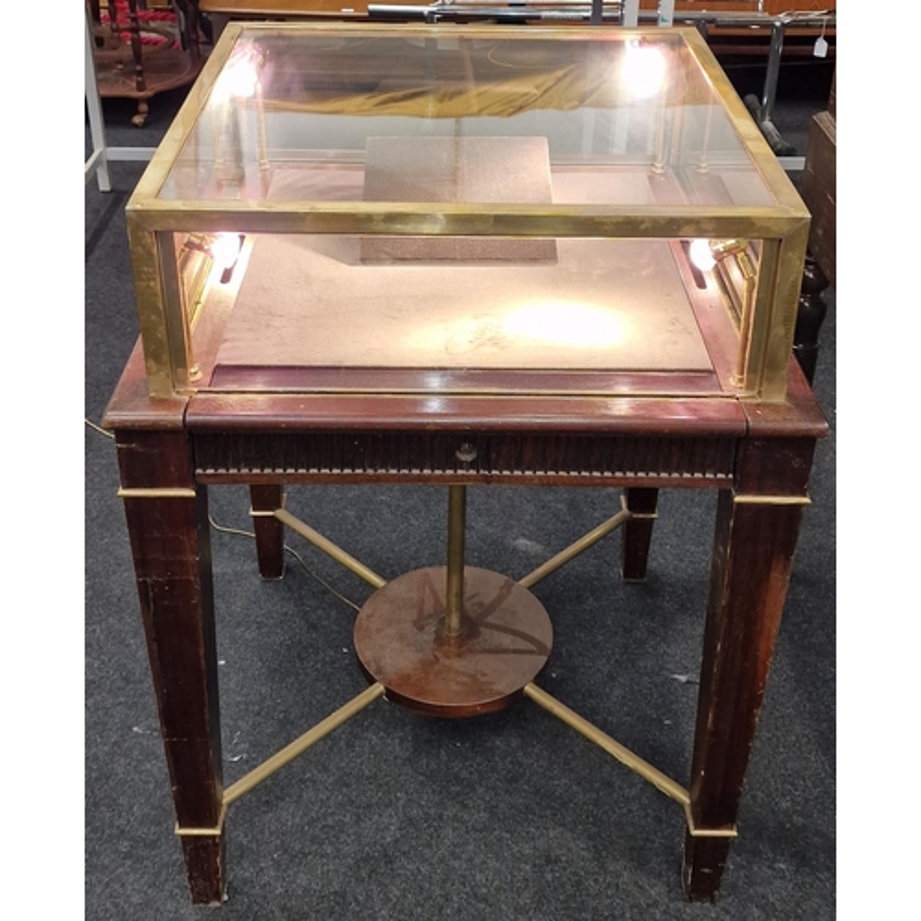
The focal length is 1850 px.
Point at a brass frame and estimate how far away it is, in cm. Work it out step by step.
Location: (465, 216)
Edges: (128, 216), (807, 216)
Size in pixels = 807 − 128 = 679 px
Physical size ≈ 67.5 cm
Distance = focal length × physical size / size in pixels = 1850 × 67.5 / 679 = 183.9 cm
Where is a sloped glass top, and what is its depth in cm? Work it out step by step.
Location: (468, 118)
Edges: (181, 118), (756, 129)
Size in pixels = √((756 − 181)² + (129 − 118)²) = 575 px
Physical size ≈ 69.5 cm
Distance = focal length × physical size / size in pixels = 1850 × 69.5 / 575 = 223.6 cm
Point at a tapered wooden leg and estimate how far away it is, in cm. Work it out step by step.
Location: (179, 638)
Edges: (150, 431), (212, 903)
Size in pixels = √((212 − 150)² + (903 − 431)²) = 476 px
Physical size ≈ 51.6 cm
Distance = focal length × physical size / size in pixels = 1850 × 51.6 / 476 = 200.5 cm
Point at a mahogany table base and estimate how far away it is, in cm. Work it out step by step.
Location: (459, 459)
Edges: (133, 553), (791, 553)
Size in pixels = 791 − 133 = 658 px
Physical size ≈ 68.3 cm
Distance = focal length × physical size / size in pixels = 1850 × 68.3 / 658 = 192.0 cm
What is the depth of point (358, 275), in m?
2.11
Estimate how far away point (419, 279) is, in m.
2.10
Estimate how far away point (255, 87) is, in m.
2.26
